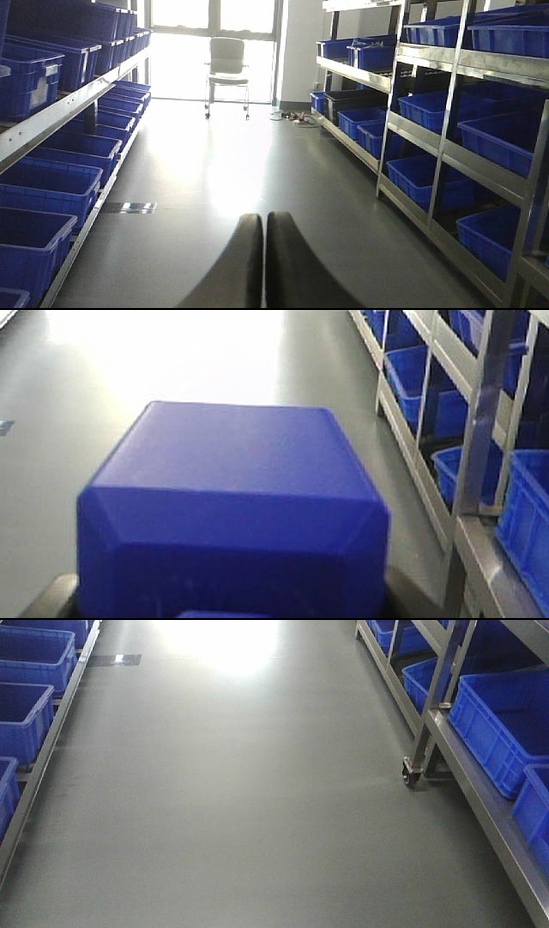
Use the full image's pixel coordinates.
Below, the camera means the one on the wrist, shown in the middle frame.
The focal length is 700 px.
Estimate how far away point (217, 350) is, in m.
3.442
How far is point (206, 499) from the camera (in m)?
0.100
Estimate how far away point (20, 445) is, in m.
2.475
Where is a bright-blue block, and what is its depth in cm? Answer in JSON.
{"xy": [230, 554], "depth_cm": 9.3}
